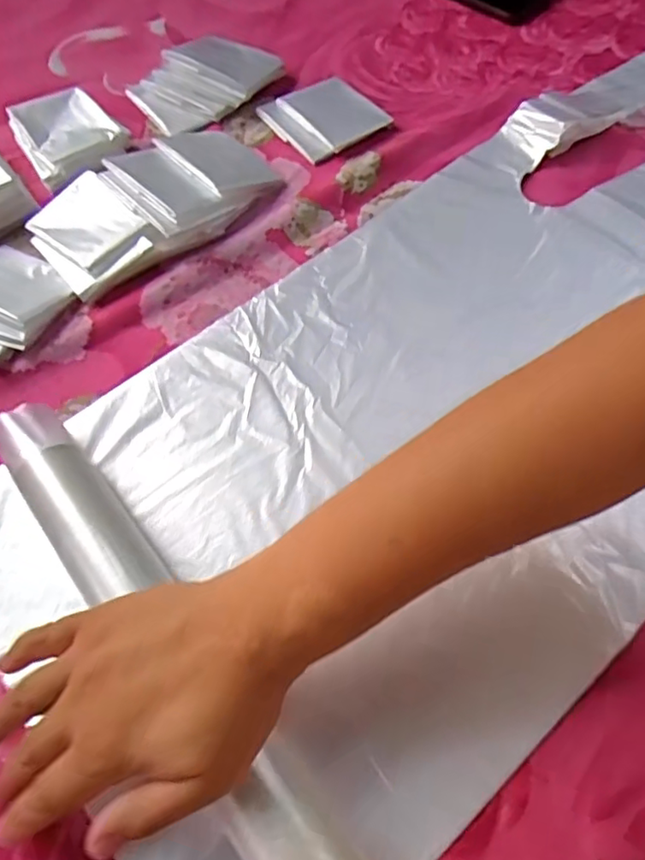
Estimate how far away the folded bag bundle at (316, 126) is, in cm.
49.9
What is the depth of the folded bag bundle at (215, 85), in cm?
51.7
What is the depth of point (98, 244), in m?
0.417
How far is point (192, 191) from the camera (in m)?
0.436
